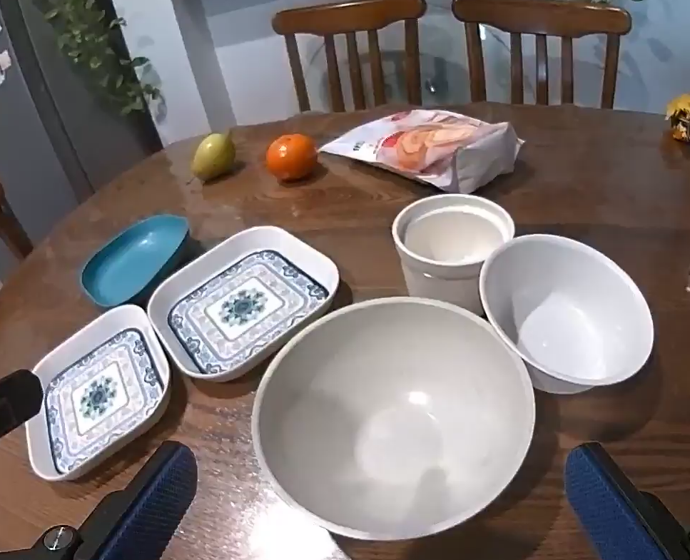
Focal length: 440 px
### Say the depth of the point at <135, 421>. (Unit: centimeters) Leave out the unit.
29.5

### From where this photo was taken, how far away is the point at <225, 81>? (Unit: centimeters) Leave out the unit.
149.2

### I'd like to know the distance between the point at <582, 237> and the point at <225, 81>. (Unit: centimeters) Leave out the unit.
149.2

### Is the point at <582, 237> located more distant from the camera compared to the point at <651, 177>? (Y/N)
N.

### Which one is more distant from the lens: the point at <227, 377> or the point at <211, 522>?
point at <227, 377>

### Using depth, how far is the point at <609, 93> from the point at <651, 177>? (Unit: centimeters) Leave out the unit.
64.4

